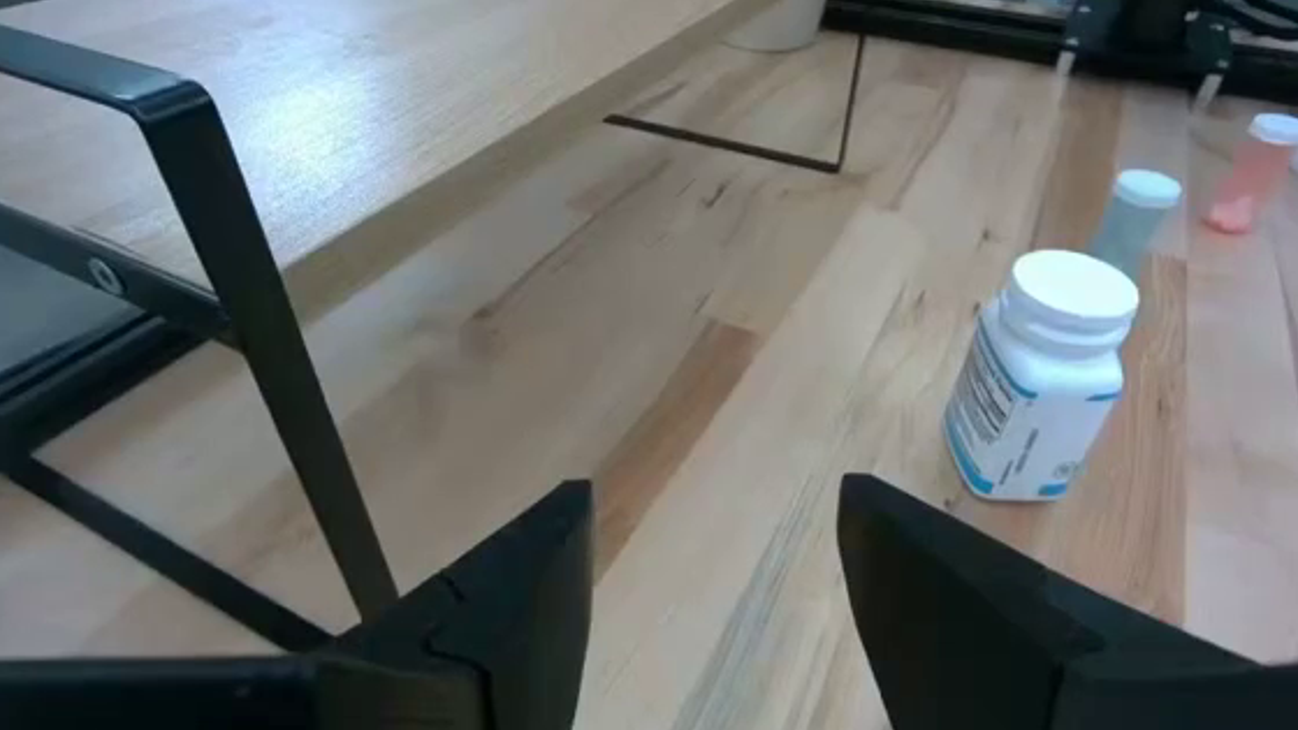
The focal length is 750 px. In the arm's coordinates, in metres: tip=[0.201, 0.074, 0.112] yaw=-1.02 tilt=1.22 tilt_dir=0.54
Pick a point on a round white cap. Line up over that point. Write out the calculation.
Round white cap: at (1146, 188)
Where the gripper would land: below the image
Offset right in the image ≈ 0.221 m
Offset up in the image ≈ 0.248 m
Image right, in the arm's axes = (cos(yaw), sin(yaw)) = (cos(-1.02), sin(-1.02)) = (0.523, -0.852)
Image up, in the arm's axes = (-sin(yaw), cos(yaw)) = (0.852, 0.523)
Move = offset right * image right + offset up * image up = 0.221 * (0.523, -0.852) + 0.248 * (0.852, 0.523) = (0.327, -0.059) m
Target = tip + move = (0.201, 0.074) + (0.327, -0.059) = (0.528, 0.015) m
Length of the move = sqrt(0.327^2 + (-0.059)^2) = 0.332 m
Lined up already (within 0.02 m)? 0.332 >= 0.02, so no
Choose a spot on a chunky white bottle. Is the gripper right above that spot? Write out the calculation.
Chunky white bottle: at (1039, 385)
Where the gripper would land: below the image
Offset right in the image ≈ 0.120 m
Offset up in the image ≈ 0.114 m
Image right, in the arm's axes = (cos(yaw), sin(yaw)) = (cos(-1.02), sin(-1.02)) = (0.523, -0.852)
Image up, in the arm's axes = (-sin(yaw), cos(yaw)) = (0.852, 0.523)
Move = offset right * image right + offset up * image up = 0.120 * (0.523, -0.852) + 0.114 * (0.852, 0.523) = (0.160, -0.043) m
Target = tip + move = (0.201, 0.074) + (0.160, -0.043) = (0.361, 0.031) m
Length of the move = sqrt(0.160^2 + (-0.043)^2) = 0.166 m
Lined up (within 0.02 m)? 0.166 >= 0.02, so no
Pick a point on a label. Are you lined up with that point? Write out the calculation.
Label: at (1023, 432)
Where the gripper would land: below the image
Offset right in the image ≈ 0.121 m
Offset up in the image ≈ 0.113 m
Image right, in the arm's axes = (cos(yaw), sin(yaw)) = (cos(-1.02), sin(-1.02)) = (0.523, -0.852)
Image up, in the arm's axes = (-sin(yaw), cos(yaw)) = (0.852, 0.523)
Move = offset right * image right + offset up * image up = 0.121 * (0.523, -0.852) + 0.113 * (0.852, 0.523) = (0.160, -0.044) m
Target = tip + move = (0.201, 0.074) + (0.160, -0.044) = (0.361, 0.030) m
Length of the move = sqrt(0.160^2 + (-0.044)^2) = 0.166 m
Lined up (within 0.02 m)? 0.166 >= 0.02, so no
